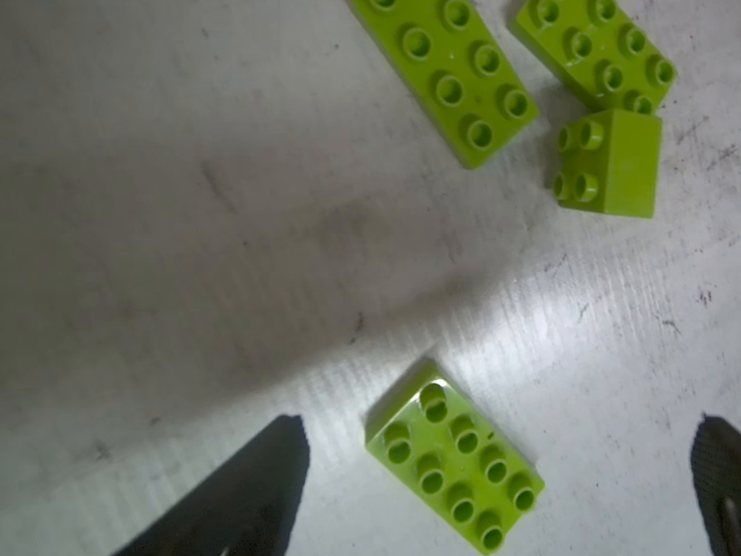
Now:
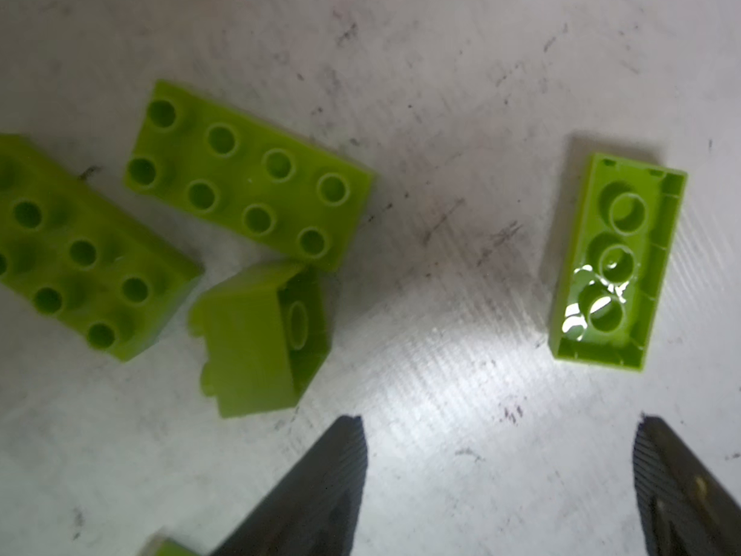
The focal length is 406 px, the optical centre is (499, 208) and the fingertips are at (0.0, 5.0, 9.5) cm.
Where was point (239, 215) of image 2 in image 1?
[602, 69]
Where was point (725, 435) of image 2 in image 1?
out of view
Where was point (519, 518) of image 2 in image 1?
[693, 389]
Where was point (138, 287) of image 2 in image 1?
[520, 102]
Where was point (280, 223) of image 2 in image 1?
[625, 86]
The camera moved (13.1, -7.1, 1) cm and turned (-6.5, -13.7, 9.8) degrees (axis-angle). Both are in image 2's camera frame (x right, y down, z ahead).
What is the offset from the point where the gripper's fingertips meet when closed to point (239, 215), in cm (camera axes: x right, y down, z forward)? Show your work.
Match in image 1: (602, 69)
Lens distortion: small
With the camera's turn undone = (602, 69) rotated by (6.5, 13.7, -9.8) degrees = (688, -28)
Shift in x = 688 - 239 = 449 px
Pixels from centre = 688 - 499 = 189 px
Depth = (focal length * move right - pixels from centre * move ahead) / shift = (406 * 13.1 - 189 * 1) / 449 = (5318.6 - 189) / 449 = 5129.6 / 449 = 11.4 cm
Right of the camera = (x - centre x) * depth / focal length = (239 - 499) * 11.4 / 406 = -7.3 cm
Down from the camera = (y - centre y) * depth / focal length = (215 - 208) * 11.4 / 406 = 0.2 cm
Offset = (right, down, depth) - fingertips = (-7.3, 0.2, 11.4) - (0.0, 5.0, 9.5) = (-7.3, -4.8, 1.9) cm
Would closing now pinch that exact spot? no
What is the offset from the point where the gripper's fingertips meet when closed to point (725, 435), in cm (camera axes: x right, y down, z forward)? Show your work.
Match in image 1: out of view, so can't triangulate
Estimated depth ≈ 15.7 cm
Right of the camera ≈ 8.8 cm
Down from the camera ≈ 8.2 cm
Offset = (right, down, depth) - fingertips = (8.8, 8.2, 15.7) - (0.0, 5.0, 9.5) = (8.8, 3.2, 6.2) cm
Would closing now pinch that exact spot? no
